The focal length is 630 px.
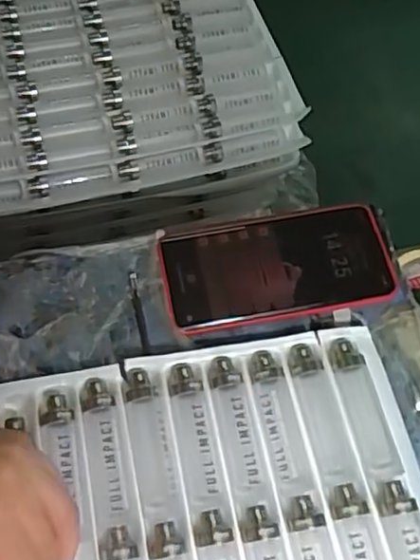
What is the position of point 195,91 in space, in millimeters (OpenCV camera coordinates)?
(-14, -192, 627)

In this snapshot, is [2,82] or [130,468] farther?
[2,82]

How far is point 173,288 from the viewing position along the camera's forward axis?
450mm

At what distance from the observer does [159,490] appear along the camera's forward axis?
1.270 ft

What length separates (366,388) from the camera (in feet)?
1.394

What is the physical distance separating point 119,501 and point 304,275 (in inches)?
7.67

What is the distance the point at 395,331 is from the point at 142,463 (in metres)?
0.195

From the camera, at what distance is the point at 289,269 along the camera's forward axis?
45.7 cm

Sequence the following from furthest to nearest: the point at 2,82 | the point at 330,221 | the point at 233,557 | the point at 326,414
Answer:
the point at 2,82 → the point at 330,221 → the point at 326,414 → the point at 233,557

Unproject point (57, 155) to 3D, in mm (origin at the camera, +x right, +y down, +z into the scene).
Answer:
(-144, -118, 577)

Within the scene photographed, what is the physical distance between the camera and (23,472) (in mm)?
315

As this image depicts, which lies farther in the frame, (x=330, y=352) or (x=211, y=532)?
(x=330, y=352)

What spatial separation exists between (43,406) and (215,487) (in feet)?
0.391

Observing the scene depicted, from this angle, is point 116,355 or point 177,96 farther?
point 177,96

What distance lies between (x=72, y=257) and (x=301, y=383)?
18.4cm

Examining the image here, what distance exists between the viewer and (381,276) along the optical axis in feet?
1.496

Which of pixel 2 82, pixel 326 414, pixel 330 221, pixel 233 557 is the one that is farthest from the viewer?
pixel 2 82

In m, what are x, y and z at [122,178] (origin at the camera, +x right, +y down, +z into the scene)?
(-0.085, -0.098, 0.600)

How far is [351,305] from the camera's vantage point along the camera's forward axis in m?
0.458

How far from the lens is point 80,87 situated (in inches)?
24.15

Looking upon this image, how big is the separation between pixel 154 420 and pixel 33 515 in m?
0.104

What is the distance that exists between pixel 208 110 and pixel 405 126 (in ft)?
3.515

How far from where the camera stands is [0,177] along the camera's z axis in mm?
560
